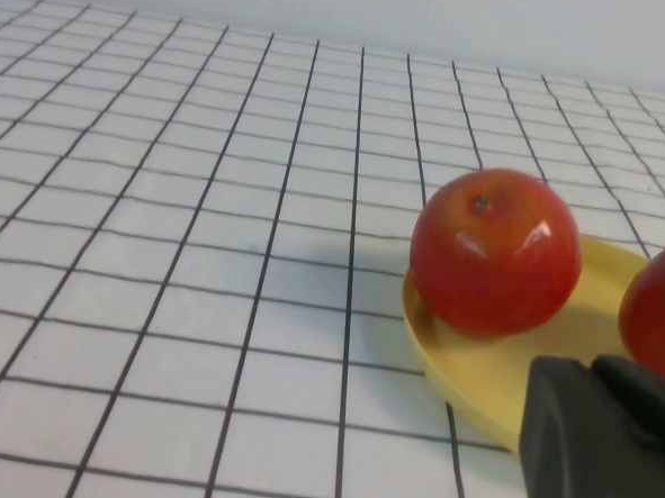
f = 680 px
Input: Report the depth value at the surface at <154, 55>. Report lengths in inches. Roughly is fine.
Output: 25
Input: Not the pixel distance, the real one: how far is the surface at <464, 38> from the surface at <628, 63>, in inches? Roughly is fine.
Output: 7
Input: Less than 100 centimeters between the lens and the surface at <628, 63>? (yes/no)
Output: yes
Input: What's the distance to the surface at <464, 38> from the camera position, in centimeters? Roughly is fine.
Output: 72
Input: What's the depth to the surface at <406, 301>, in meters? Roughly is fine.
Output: 0.34
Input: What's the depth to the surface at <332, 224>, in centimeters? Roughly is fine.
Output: 43
